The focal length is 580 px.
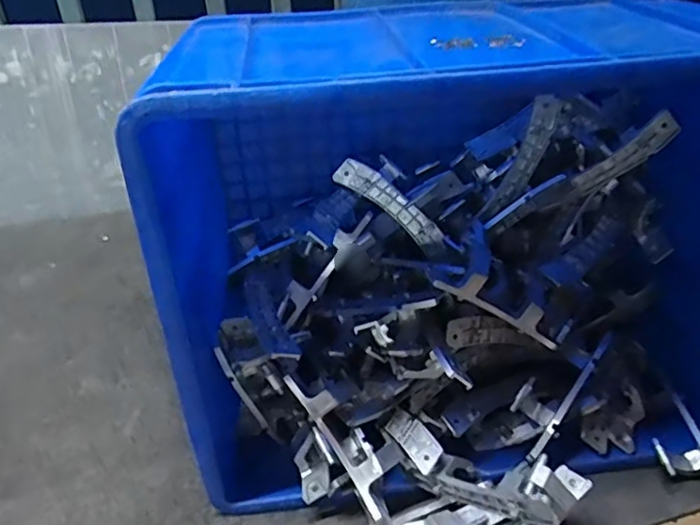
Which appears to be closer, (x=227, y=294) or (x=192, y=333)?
(x=192, y=333)

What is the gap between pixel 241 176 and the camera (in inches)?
27.21

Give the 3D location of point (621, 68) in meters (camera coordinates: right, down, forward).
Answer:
(0.176, -0.126, 0.379)

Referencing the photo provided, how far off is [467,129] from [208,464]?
436mm

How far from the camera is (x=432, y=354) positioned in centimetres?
52.2

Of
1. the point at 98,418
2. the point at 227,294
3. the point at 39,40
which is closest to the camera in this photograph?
the point at 227,294

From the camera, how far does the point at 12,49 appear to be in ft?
3.063

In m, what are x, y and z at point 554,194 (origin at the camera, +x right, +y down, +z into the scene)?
(0.223, -0.074, 0.634)

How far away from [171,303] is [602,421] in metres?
0.441

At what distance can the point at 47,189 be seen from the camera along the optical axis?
1045 mm

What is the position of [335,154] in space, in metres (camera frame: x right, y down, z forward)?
(-0.017, -0.127, 0.688)

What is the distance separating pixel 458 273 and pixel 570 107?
0.226m

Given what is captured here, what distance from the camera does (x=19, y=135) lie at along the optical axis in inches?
39.09

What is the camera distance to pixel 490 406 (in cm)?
60.5

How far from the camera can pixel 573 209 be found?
0.638 m

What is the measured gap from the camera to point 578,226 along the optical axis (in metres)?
0.665

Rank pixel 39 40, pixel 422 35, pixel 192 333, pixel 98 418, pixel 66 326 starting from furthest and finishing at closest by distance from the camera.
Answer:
pixel 39 40 > pixel 66 326 > pixel 98 418 > pixel 422 35 > pixel 192 333

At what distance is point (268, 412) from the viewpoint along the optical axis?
1.944 feet

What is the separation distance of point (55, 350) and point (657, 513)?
2.392ft

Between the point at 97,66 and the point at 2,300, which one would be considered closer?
the point at 2,300

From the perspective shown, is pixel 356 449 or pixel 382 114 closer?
pixel 356 449

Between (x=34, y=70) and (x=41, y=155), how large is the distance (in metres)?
0.145

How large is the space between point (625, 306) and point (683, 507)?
22.2 centimetres
